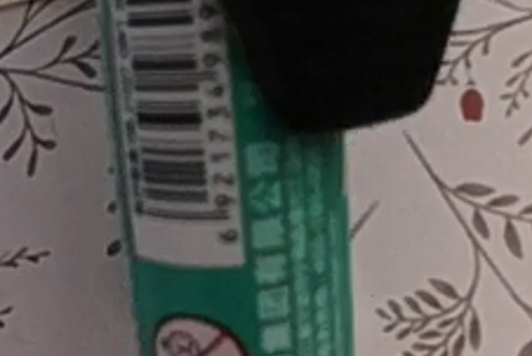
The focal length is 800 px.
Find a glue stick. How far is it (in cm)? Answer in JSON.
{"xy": [231, 201], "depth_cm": 6.8}
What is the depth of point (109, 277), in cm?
17.6
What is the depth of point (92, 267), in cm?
17.8
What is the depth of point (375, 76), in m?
0.067
